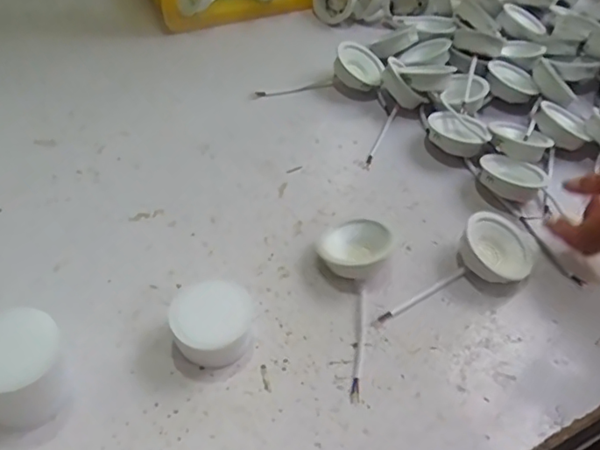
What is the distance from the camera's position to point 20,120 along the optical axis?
61.2 cm

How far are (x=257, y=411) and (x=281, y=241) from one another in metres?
0.169

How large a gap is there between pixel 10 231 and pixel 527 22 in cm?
72.9

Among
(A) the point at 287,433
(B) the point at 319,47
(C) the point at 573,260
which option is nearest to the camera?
(A) the point at 287,433

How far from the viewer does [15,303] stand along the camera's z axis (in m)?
0.466

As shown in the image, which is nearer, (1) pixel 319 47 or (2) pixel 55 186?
(2) pixel 55 186

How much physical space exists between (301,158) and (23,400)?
1.165ft

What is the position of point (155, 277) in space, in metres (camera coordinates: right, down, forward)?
(-0.129, 0.047, 0.494)

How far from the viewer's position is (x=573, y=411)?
0.444 m

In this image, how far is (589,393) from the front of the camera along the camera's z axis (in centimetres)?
45.5

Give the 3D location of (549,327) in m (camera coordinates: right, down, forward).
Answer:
(0.221, 0.091, 0.490)

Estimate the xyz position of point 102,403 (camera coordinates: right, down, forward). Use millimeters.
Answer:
(-148, 134, 417)

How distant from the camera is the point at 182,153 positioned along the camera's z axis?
23.58 inches

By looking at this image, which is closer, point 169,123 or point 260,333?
point 260,333

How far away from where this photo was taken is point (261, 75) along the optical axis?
696 mm

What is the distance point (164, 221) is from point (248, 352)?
0.536ft

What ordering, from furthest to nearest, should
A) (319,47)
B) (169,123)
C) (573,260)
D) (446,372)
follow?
(319,47) > (169,123) > (573,260) > (446,372)

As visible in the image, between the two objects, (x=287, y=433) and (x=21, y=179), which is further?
(x=21, y=179)

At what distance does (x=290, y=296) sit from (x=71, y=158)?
281mm

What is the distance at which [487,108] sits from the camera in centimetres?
69.5

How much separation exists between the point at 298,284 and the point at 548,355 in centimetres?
22.4

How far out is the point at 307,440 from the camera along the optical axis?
0.411 meters

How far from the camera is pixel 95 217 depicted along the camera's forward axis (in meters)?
0.533
